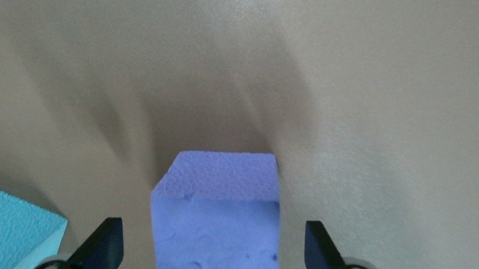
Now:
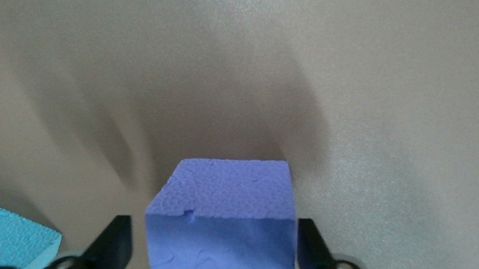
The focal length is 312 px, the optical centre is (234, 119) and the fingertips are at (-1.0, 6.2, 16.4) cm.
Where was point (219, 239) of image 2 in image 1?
[214, 218]
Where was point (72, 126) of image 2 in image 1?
[79, 120]
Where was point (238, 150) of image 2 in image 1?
[230, 143]
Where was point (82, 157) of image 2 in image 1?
[88, 147]
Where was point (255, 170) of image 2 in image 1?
[245, 162]
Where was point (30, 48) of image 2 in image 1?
[41, 48]
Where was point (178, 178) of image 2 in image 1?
[177, 168]
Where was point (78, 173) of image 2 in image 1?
[84, 162]
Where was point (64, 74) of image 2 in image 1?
[73, 73]
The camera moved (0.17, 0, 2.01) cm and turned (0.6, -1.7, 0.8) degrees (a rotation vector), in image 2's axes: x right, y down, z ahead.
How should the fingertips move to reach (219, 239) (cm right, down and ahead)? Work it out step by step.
Same point in image 1: (214, 218)
Lens distortion: small
Corrected for the turn = (214, 218) rotated by (-0.6, 1.7, -0.8) degrees = (225, 222)
Shift in y = 222 - 239 = -17 px
Pixels from centre = 222 - 119 = 103 px
Depth = (focal length * move down - pixels from centre * move ahead) / shift = (312 * 0 - 103 * 2.01) / (-17) = (0 - 207.03) / (-17) = -207.03 / (-17) = 12.2 cm
Right of the camera = (x - centre x) * depth / focal length = (219 - 234) * 12.2 / 312 = -0.6 cm
Down from the camera = (y - centre y) * depth / focal length = (239 - 119) * 12.2 / 312 = 4.7 cm
From the fingertips = (right, down, depth) - fingertips = (-0.6, 4.7, 12.2) - (-1.0, 6.2, 16.4) = (0.4, -1.5, -4.2) cm
Would closing now pinch that exact spot? no
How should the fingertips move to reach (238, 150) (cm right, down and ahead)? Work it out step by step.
Same point in image 1: (230, 143)
Lens distortion: small
Corrected for the turn = (230, 143) rotated by (-0.6, 1.7, -0.8) degrees = (240, 146)
Shift in y = 146 - 150 = -4 px, too small to triangulate
Depth by eye ~ 17.2 cm
Right of the camera = (x - centre x) * depth / focal length = (238 - 234) * 17.2 / 312 = 0.2 cm
Down from the camera = (y - centre y) * depth / focal length = (150 - 119) * 17.2 / 312 = 1.7 cm
From the fingertips = (right, down, depth) - fingertips = (0.2, 1.7, 17.2) - (-1.0, 6.2, 16.4) = (1.2, -4.5, 0.8) cm
Would closing now pinch that exact spot? no
